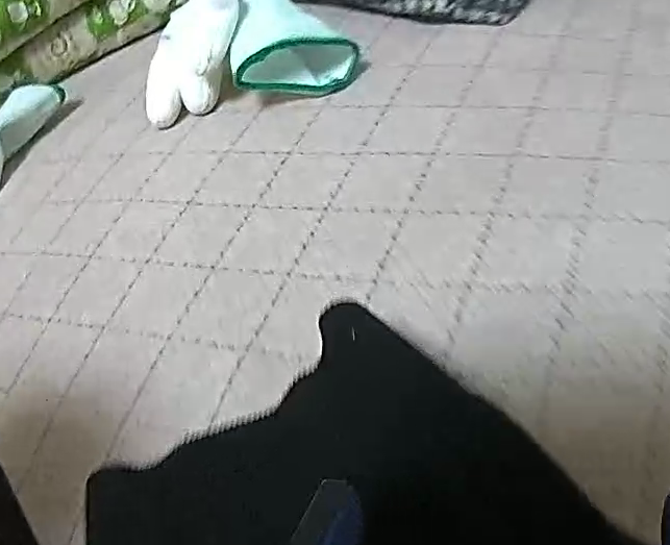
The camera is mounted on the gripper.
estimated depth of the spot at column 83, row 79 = 44 cm
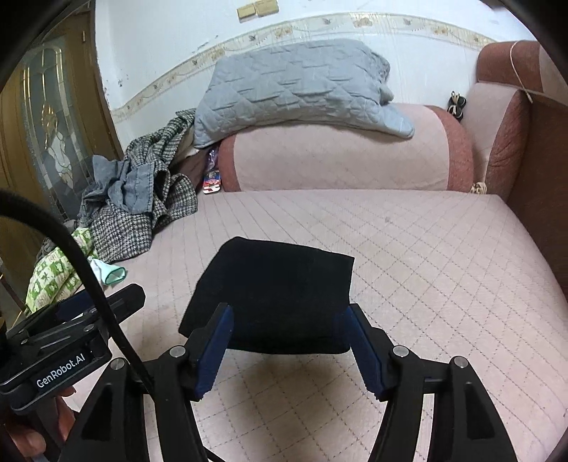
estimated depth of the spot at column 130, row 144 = 59 cm
